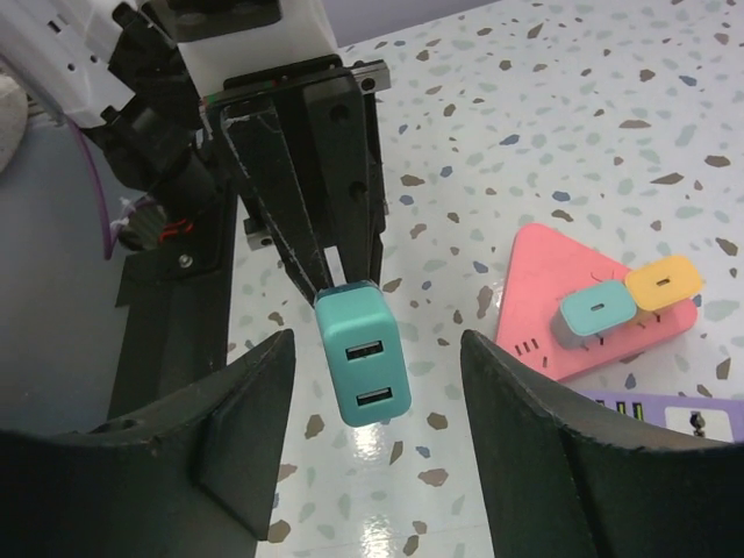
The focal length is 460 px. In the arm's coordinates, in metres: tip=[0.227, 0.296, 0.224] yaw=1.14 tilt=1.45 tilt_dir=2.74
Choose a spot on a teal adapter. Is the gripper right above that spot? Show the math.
Teal adapter: pixel (360, 334)
Where the gripper would land: (376, 341)
Gap right in the picture ≈ -0.005 m
Gap up in the picture ≈ 0.001 m
Picture right, in the arm's axes = (cos(yaw), sin(yaw)) = (cos(1.14), sin(1.14)) = (0.418, 0.909)
Picture up, in the arm's axes = (-sin(yaw), cos(yaw)) = (-0.909, 0.418)
Move = gap right × picture right + gap up × picture up = -0.005 × (0.418, 0.909) + 0.001 × (-0.909, 0.418) = (-0.003, -0.004) m
Target = tip + move = (0.227, 0.296) + (-0.003, -0.004) = (0.224, 0.292) m
Distance to move = √((-0.003)² + (-0.004)²) = 0.005 m
Lined up (within 0.02 m)? 0.005 < 0.02, so yes
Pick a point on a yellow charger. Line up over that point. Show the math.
Yellow charger: pixel (663, 284)
Where the gripper would land: (376, 341)
Gap right in the picture ≈ 0.146 m
Gap up in the picture ≈ 0.085 m
Picture right, in the arm's axes = (cos(yaw), sin(yaw)) = (cos(1.14), sin(1.14)) = (0.418, 0.909)
Picture up, in the arm's axes = (-sin(yaw), cos(yaw)) = (-0.909, 0.418)
Move = gap right × picture right + gap up × picture up = 0.146 × (0.418, 0.909) + 0.085 × (-0.909, 0.418) = (-0.016, 0.168) m
Target = tip + move = (0.227, 0.296) + (-0.016, 0.168) = (0.211, 0.464) m
Distance to move = √((-0.016)² + 0.168²) = 0.169 m
Lined up before moving (within 0.02 m)? 0.169 ≥ 0.02, so no
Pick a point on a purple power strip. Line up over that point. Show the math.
Purple power strip: pixel (716, 419)
Where the gripper would land: (376, 341)
Gap right in the picture ≈ 0.166 m
Gap up in the picture ≈ 0.013 m (measured parallel to the ground, though from here the point appears below the landing spot)
Picture right, in the arm's axes = (cos(yaw), sin(yaw)) = (cos(1.14), sin(1.14)) = (0.418, 0.909)
Picture up, in the arm's axes = (-sin(yaw), cos(yaw)) = (-0.909, 0.418)
Move = gap right × picture right + gap up × picture up = 0.166 × (0.418, 0.909) + 0.013 × (-0.909, 0.418) = (0.058, 0.156) m
Target = tip + move = (0.227, 0.296) + (0.058, 0.156) = (0.285, 0.452) m
Distance to move = √(0.058² + 0.156²) = 0.166 m
Lined up before moving (within 0.02 m)? 0.166 ≥ 0.02, so no
